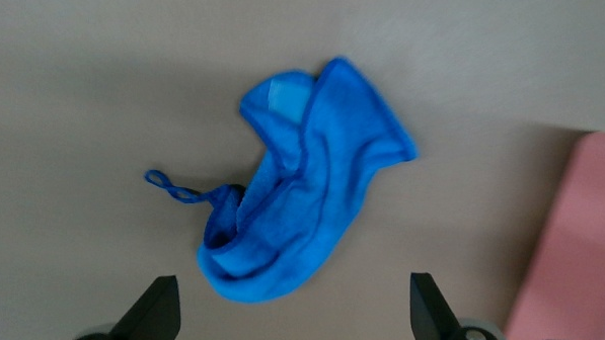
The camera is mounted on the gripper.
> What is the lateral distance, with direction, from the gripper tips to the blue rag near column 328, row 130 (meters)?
Something like 0.018 meters right.
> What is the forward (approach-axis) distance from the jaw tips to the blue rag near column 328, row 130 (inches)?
About 4.8 inches, forward only.
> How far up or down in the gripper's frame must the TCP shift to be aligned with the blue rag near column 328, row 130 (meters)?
It's 0.053 meters up.
